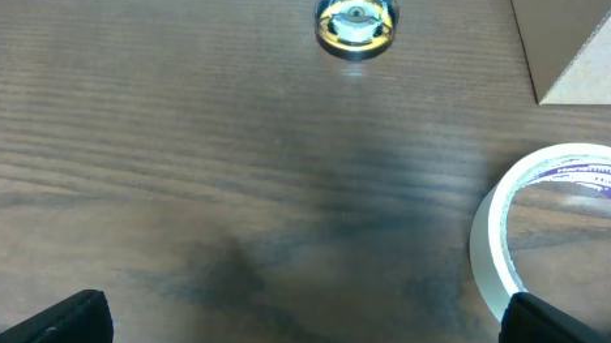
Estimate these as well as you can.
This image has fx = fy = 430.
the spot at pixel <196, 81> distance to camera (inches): 9
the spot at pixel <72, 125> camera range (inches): 9
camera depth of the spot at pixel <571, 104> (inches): 8
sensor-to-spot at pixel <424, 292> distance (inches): 7
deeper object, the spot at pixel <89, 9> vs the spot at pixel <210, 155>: spot at pixel <89, 9>
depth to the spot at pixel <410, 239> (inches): 7
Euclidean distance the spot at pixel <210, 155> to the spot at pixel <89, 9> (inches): 5
